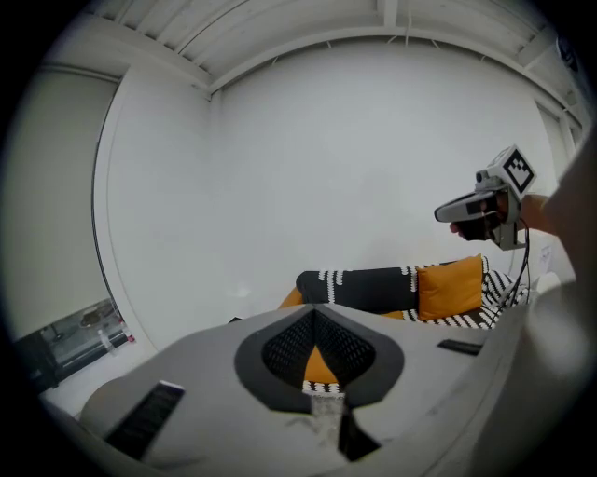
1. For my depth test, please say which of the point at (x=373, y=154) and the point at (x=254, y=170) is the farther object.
The point at (x=254, y=170)
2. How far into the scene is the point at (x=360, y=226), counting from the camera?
Around 0.923 meters
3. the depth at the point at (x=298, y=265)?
Around 1.093 meters
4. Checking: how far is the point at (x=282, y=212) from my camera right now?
Around 1.071 meters
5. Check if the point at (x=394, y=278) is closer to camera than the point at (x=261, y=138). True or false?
True
